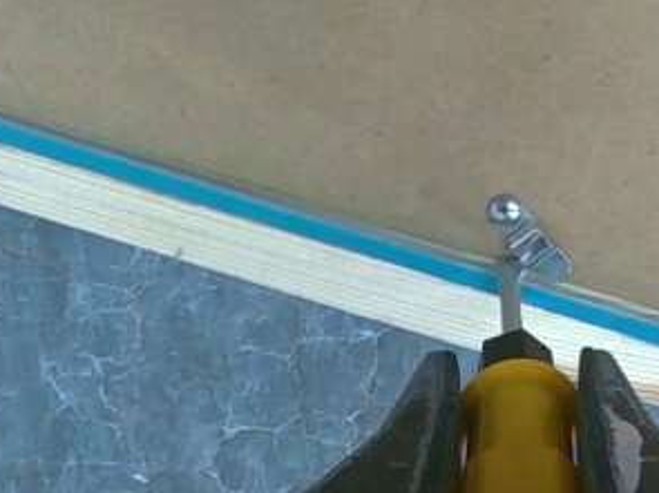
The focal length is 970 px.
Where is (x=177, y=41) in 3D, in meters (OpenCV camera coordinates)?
(-0.030, -0.042, 0.207)

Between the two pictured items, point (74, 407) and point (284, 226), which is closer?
point (284, 226)

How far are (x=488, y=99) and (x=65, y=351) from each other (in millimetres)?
131

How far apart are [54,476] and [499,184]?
0.507 ft

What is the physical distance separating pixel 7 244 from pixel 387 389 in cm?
9.7

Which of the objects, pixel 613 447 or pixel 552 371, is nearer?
pixel 613 447

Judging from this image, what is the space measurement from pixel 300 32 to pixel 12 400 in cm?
13.5

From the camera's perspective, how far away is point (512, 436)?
0.116m

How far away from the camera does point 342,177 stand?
0.212m

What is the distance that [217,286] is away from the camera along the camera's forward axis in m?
0.243

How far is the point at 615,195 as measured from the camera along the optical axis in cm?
19.7

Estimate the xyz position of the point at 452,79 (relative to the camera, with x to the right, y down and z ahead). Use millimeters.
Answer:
(25, -34, 195)

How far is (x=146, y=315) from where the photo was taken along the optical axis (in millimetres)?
251

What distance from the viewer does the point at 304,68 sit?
0.665ft

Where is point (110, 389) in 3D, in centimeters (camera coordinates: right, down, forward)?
(-5.4, 3.7, 26.5)

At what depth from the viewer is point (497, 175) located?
0.202 metres

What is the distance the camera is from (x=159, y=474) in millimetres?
274

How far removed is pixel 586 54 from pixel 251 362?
116 mm

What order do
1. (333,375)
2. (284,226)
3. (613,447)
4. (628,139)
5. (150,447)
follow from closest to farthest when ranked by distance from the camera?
(613,447) → (628,139) → (284,226) → (333,375) → (150,447)

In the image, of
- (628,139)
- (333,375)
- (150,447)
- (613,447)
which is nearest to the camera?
(613,447)

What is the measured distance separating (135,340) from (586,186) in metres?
0.121

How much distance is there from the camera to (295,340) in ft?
0.801

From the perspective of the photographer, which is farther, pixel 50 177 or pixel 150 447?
pixel 150 447
